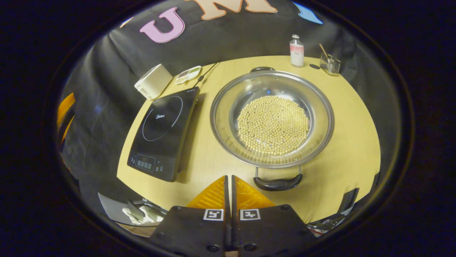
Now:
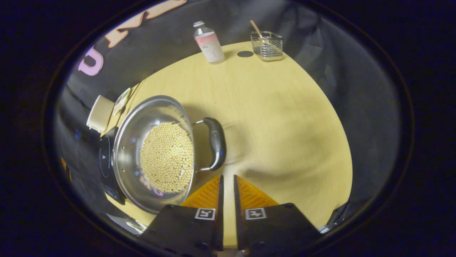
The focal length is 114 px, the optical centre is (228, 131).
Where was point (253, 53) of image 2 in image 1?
[320, 67]
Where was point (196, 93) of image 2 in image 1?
hidden
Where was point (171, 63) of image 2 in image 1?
[250, 56]
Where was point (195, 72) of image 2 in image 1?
[284, 68]
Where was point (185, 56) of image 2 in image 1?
[267, 54]
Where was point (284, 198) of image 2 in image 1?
[354, 148]
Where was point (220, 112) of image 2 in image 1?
hidden
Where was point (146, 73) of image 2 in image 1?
[224, 57]
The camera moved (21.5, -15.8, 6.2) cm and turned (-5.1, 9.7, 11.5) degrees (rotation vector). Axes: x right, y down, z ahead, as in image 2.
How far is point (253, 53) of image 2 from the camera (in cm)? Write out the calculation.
Match in image 1: (320, 67)
Lens distortion: too large to triangulate
Depth by eye ≈ 29.6 cm
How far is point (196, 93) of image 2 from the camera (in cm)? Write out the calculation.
Match in image 1: hidden, so can't triangulate
Depth by eye ≈ 27.4 cm
